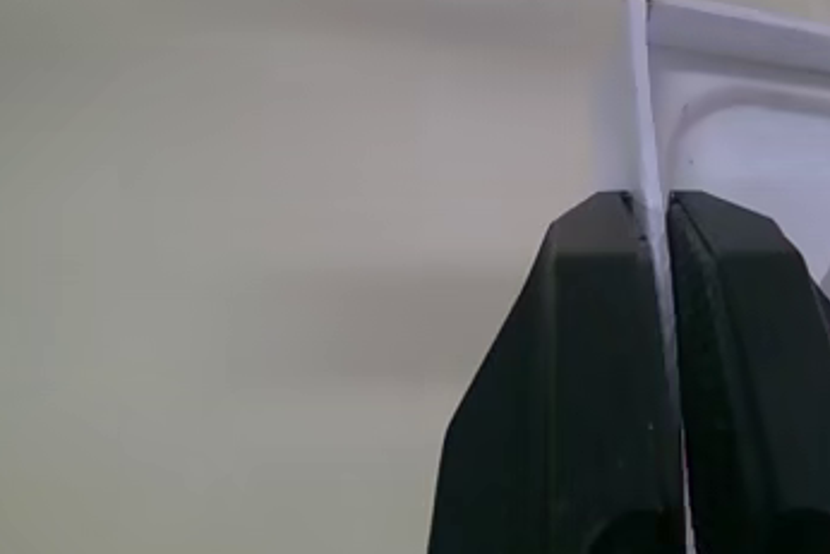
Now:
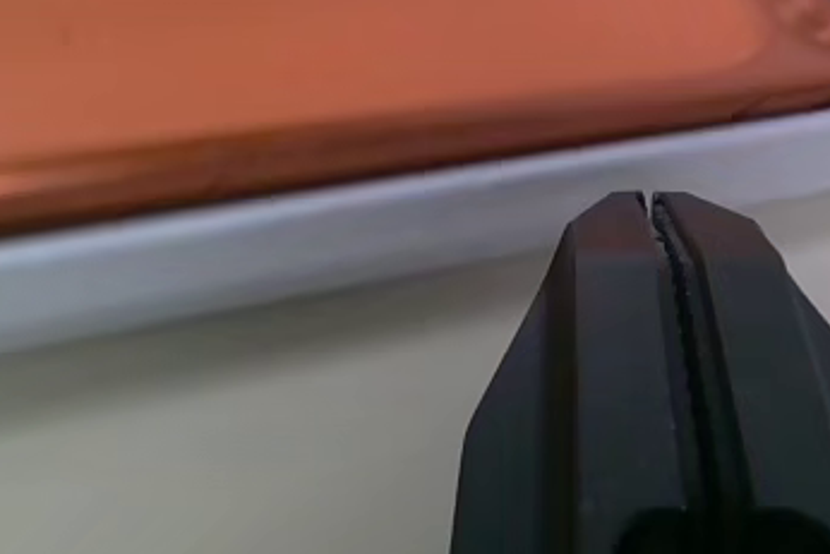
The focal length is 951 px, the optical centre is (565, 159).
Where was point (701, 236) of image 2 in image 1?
on the gripper
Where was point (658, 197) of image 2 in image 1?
on the gripper
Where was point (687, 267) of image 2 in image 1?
on the gripper
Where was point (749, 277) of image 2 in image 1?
on the gripper
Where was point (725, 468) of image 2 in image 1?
on the gripper
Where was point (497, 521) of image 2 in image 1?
on the gripper
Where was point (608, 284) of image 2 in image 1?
on the gripper
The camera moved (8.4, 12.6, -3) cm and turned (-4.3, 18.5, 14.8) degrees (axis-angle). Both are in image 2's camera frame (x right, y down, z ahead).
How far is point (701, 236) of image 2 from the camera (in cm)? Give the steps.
Same point in image 1: it moves with the camera, so can't triangulate
Depth by eye: about 7.8 cm
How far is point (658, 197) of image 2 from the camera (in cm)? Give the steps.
Same point in image 1: it moves with the camera, so can't triangulate
Depth by eye: about 9.1 cm
